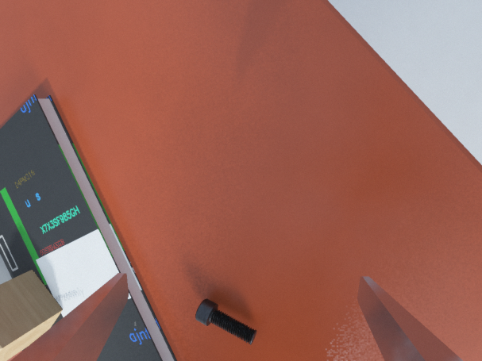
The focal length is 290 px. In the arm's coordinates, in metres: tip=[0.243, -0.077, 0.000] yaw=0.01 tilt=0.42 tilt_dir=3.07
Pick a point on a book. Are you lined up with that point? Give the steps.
Book: pixel (66, 229)
Where the gripper would land: (288, 228)
Offset right in the image ≈ -0.152 m
Offset up in the image ≈ -0.026 m
Image right, in the arm's axes = (cos(yaw), sin(yaw)) = (cos(0.01), sin(0.01)) = (1.000, 0.010)
Image up, in the arm's axes = (-sin(yaw), cos(yaw)) = (-0.010, 1.000)
Move = offset right × image right + offset up × image up = -0.152 × (1.000, 0.010) + (-0.026) × (-0.010, 1.000) = (-0.152, -0.028) m
New position = tip + move = (0.243, -0.077) + (-0.152, -0.028) = (0.091, -0.105) m
Distance to move = √((-0.152)² + (-0.028)²) = 0.155 m
Lined up (within 0.02 m)? 0.155 ≥ 0.02, so no
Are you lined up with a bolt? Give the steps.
Bolt: pixel (223, 320)
Where the gripper would land: (288, 228)
Offset right in the image ≈ -0.032 m
Offset up in the image ≈ -0.058 m
Image right, in the arm's axes = (cos(yaw), sin(yaw)) = (cos(0.01), sin(0.01)) = (1.000, 0.010)
Image up, in the arm's axes = (-sin(yaw), cos(yaw)) = (-0.010, 1.000)
Move = offset right × image right + offset up × image up = -0.032 × (1.000, 0.010) + (-0.058) × (-0.010, 1.000) = (-0.031, -0.058) m
New position = tip + move = (0.243, -0.077) + (-0.031, -0.058) = (0.212, -0.135) m
Distance to move = √((-0.031)² + (-0.058)²) = 0.066 m
Lined up (within 0.02 m)? 0.066 ≥ 0.02, so no
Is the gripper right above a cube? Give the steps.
Cube: pixel (25, 312)
Where the gripper would land: (288, 228)
Offset right in the image ≈ -0.176 m
Offset up in the image ≈ -0.085 m
Image right, in the arm's axes = (cos(yaw), sin(yaw)) = (cos(0.01), sin(0.01)) = (1.000, 0.010)
Image up, in the arm's axes = (-sin(yaw), cos(yaw)) = (-0.010, 1.000)
Move = offset right × image right + offset up × image up = -0.176 × (1.000, 0.010) + (-0.085) × (-0.010, 1.000) = (-0.175, -0.087) m
New position = tip + move = (0.243, -0.077) + (-0.175, -0.087) = (0.068, -0.164) m
Distance to move = √((-0.175)² + (-0.087)²) = 0.195 m
Lined up (within 0.02 m)? 0.195 ≥ 0.02, so no
